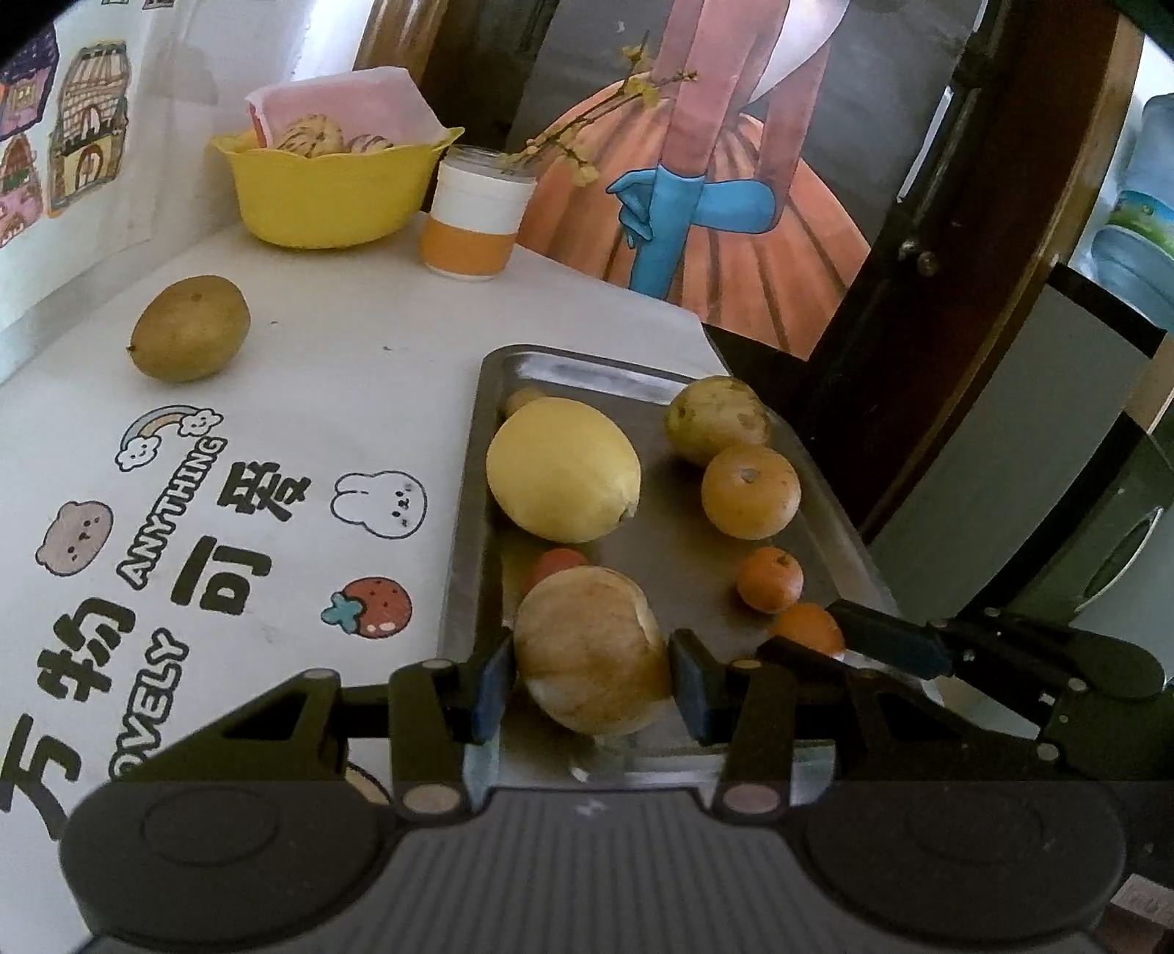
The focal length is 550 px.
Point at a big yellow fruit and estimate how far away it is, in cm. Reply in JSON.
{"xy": [560, 468], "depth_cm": 19.9}
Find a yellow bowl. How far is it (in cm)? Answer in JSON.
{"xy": [340, 200], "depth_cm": 33.2}
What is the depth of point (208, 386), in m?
0.224
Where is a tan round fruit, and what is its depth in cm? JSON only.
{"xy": [588, 643], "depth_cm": 13.3}
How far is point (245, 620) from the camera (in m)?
0.150
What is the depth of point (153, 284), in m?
0.274
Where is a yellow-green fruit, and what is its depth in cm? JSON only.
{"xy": [189, 332], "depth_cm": 19.3}
